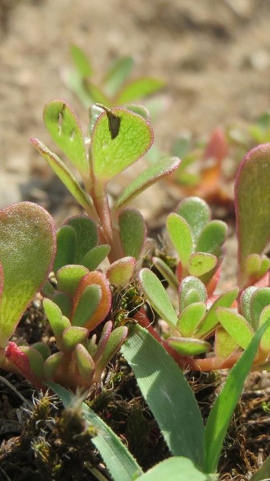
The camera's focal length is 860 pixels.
the rosette of leaves located at (104, 166) tip-to-tip length (cm): 4
the red-tinged leaf located at (66, 132) max extent (cm): 2
measured distance the rosette of leaves located at (104, 166) to the red-tinged leaf located at (66, 132) (cm): 1
